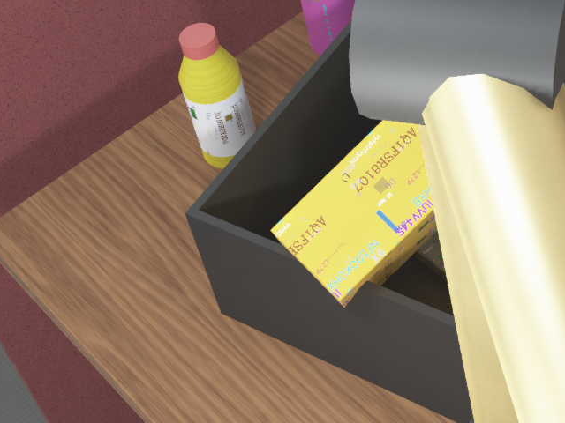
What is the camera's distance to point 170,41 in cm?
135.1

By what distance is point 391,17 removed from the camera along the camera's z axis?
380 millimetres

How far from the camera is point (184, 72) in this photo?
1016 millimetres

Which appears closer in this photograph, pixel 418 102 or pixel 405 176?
pixel 418 102

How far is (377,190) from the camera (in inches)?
31.05

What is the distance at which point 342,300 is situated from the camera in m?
0.789

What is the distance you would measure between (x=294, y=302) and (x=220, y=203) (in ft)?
0.298

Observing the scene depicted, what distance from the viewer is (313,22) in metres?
1.114

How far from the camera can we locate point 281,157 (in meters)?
0.960

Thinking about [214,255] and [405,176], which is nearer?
[405,176]

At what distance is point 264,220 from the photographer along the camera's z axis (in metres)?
0.971

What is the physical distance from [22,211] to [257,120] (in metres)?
0.221

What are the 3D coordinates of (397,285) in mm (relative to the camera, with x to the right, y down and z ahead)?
(88, 57, 960)

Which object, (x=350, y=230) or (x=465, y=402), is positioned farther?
(x=465, y=402)

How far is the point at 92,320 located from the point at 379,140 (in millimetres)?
321

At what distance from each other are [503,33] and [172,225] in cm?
69.9

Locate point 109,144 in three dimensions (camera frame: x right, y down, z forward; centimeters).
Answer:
(-15.5, -6.0, 112.5)
